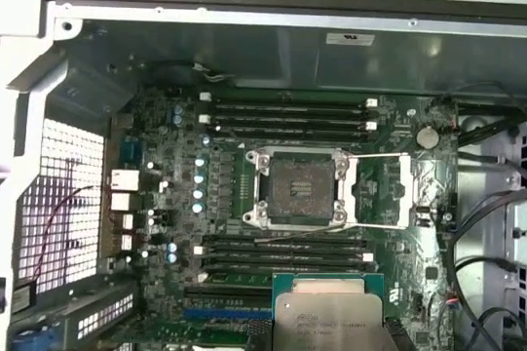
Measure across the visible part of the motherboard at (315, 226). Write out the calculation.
True size ≈ 28.3 cm
Edge pixels: (130, 229), (446, 224)
Size in the image = √((446 − 130)² + (229 − 224)²) = 316 px
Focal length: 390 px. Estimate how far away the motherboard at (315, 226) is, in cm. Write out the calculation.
Distance = focal length × true size / size in the image = 390 × 28.3 / 316 = 34.9 cm
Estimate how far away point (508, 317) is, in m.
0.36
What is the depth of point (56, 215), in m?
0.26
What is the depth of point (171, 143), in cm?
35.3
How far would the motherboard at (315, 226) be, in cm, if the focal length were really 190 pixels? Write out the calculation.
Distance = focal length × true size / size in the image = 190 × 28.3 / 316 = 17.0 cm
